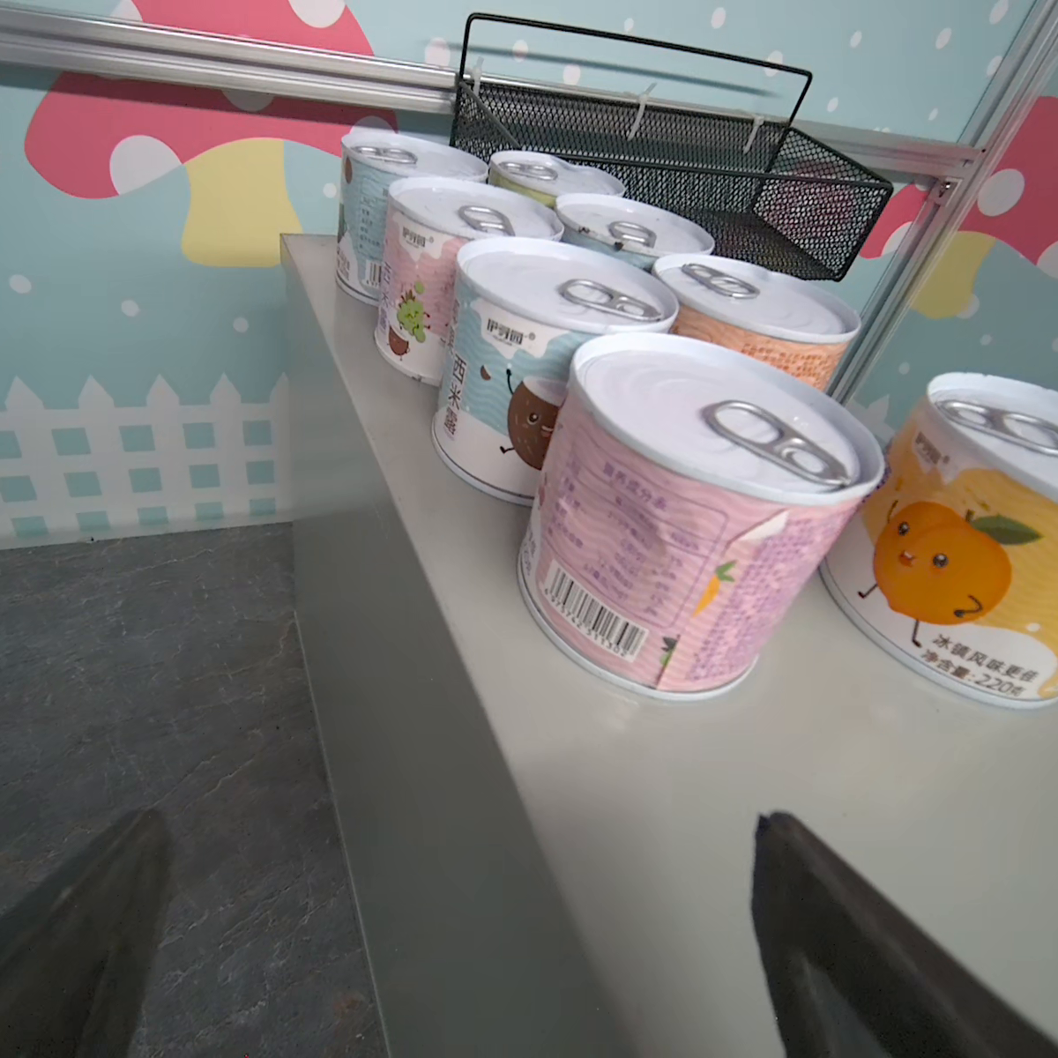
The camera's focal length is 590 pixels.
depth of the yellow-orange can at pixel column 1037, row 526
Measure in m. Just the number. 0.144
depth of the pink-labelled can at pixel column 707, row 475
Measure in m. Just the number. 0.117
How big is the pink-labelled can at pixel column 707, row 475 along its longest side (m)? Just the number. 0.094
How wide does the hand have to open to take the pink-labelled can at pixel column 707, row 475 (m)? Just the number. 0.065
